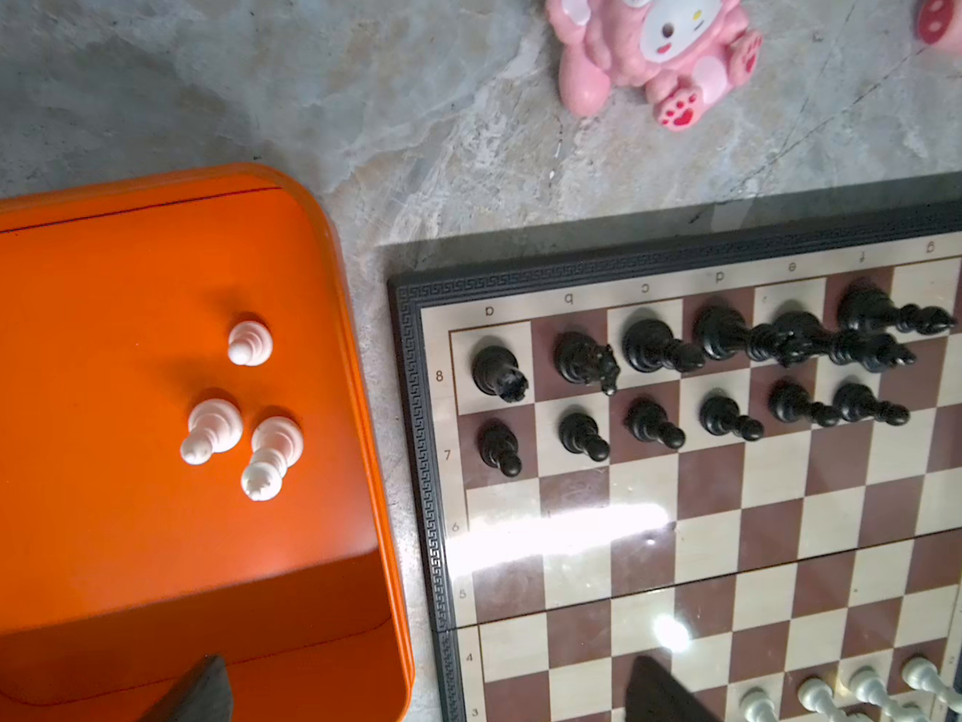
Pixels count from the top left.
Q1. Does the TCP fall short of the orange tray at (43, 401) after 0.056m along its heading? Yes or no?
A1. Yes

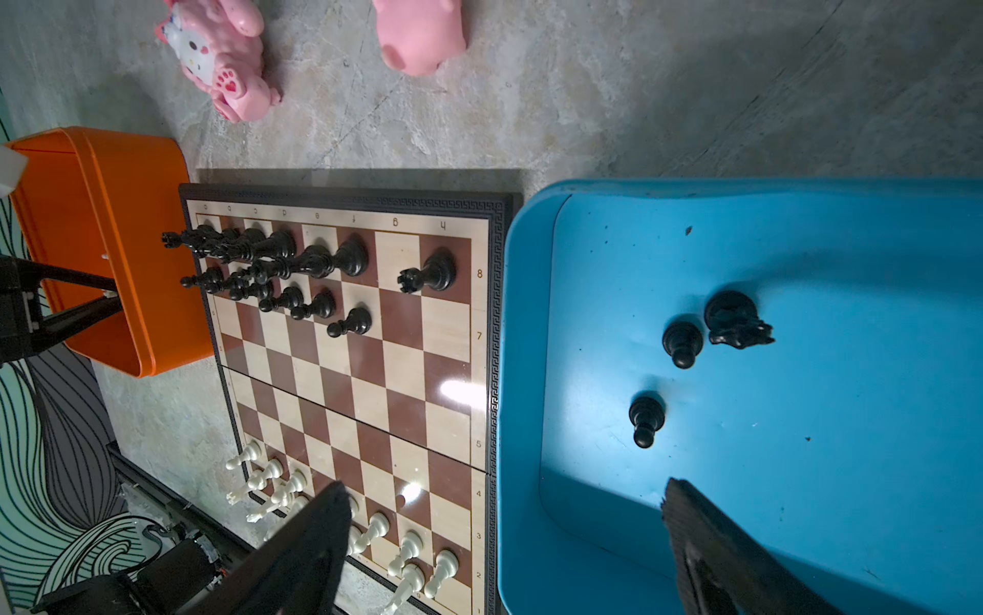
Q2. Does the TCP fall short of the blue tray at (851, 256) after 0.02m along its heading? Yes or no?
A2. Yes

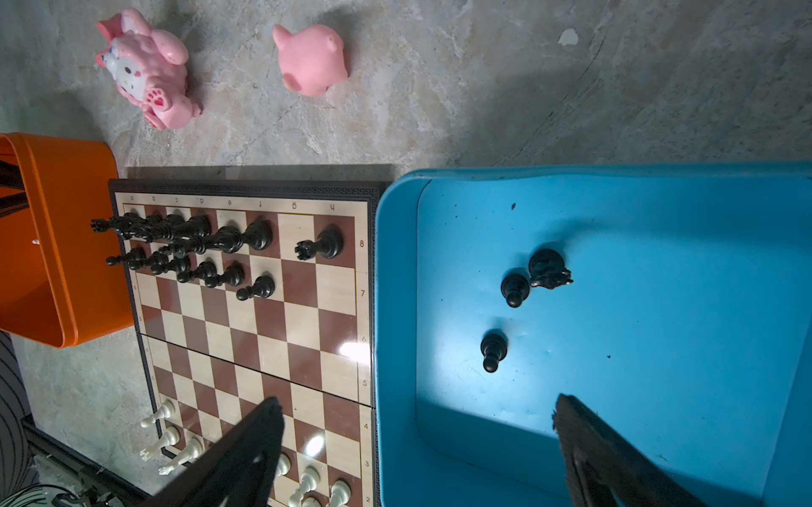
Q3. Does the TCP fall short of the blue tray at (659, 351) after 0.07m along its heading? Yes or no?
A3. No

